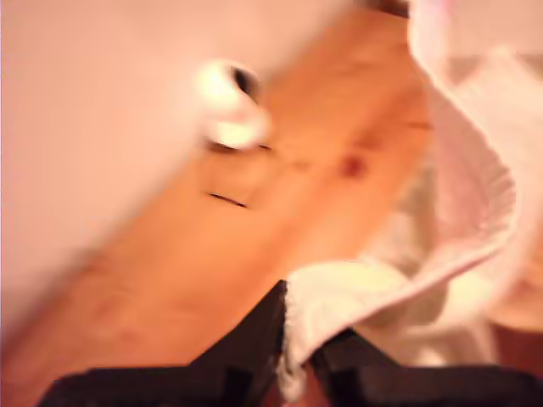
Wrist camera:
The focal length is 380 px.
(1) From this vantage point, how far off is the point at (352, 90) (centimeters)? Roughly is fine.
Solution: Around 59 cm.
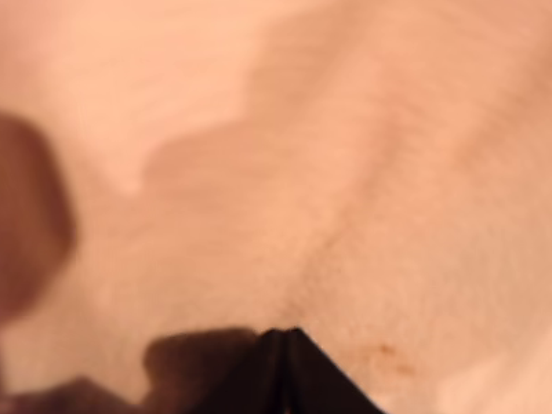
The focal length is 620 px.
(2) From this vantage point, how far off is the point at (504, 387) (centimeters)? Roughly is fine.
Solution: Around 14 cm.
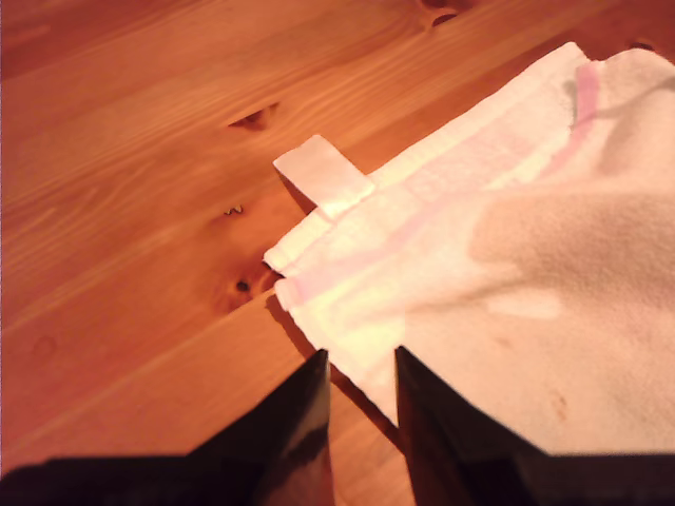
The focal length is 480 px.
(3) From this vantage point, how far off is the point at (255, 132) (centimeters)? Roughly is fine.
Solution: Around 25 cm.
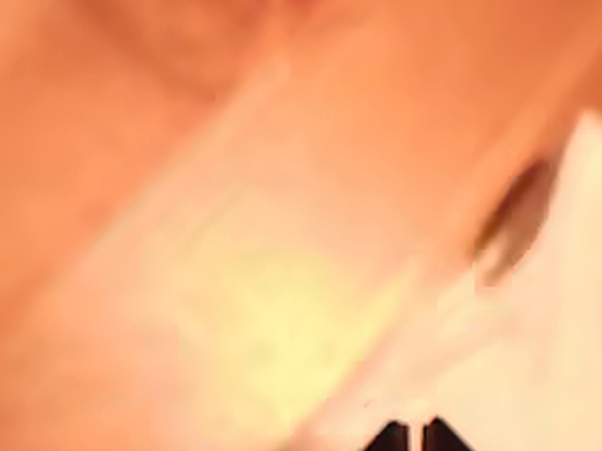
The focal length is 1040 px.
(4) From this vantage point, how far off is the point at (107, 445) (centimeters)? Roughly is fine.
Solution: Around 19 cm.
